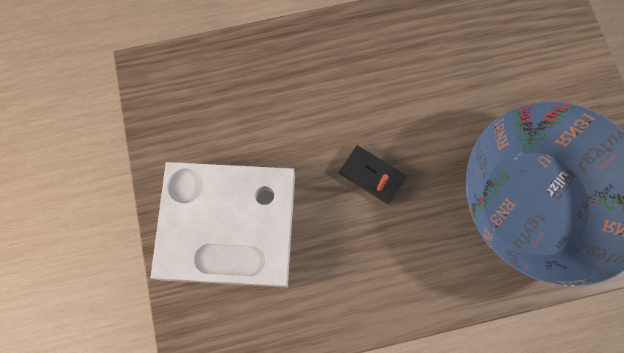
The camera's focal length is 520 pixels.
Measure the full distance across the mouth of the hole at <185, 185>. 5 centimetres
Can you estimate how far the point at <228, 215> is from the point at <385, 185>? 22 centimetres
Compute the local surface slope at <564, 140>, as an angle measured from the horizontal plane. 55°
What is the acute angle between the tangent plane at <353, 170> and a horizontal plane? 0°
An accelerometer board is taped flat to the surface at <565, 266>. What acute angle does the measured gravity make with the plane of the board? 35°
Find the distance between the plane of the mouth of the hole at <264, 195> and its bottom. 3 centimetres
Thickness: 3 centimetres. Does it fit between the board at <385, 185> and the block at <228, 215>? yes
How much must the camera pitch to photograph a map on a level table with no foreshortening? 15°
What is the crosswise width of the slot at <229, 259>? 4 centimetres
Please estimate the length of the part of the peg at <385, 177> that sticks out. 6 centimetres
